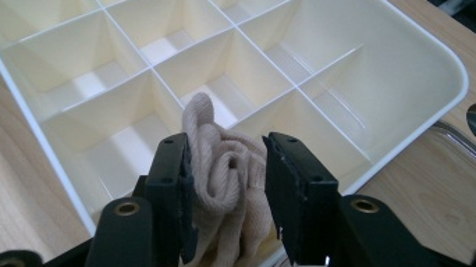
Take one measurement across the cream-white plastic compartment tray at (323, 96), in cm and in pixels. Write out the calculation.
Real span ≈ 20.2 cm
Edges: (17, 100), (458, 100)
Apparent span = 458 - 17 = 441 px
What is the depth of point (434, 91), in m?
0.167
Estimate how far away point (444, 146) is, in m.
0.222
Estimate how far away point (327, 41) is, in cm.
21.6
